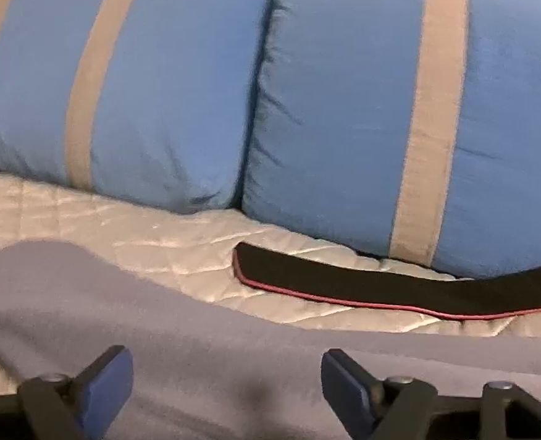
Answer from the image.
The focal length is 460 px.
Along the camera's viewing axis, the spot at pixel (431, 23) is 0.42 m out.
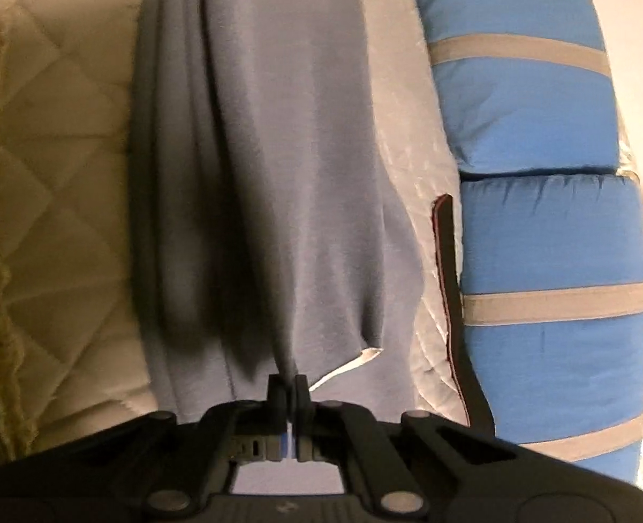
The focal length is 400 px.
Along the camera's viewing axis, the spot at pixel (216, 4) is 0.16 m out.
